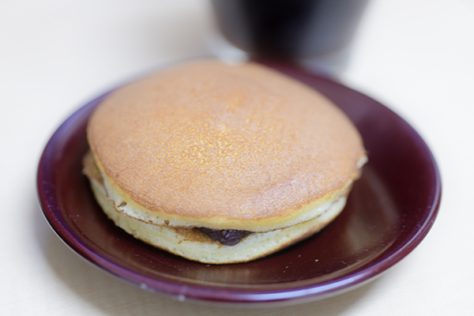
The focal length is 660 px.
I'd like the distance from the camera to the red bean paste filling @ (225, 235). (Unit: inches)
8.8in
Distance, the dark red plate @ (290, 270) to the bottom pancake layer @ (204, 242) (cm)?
3.1cm
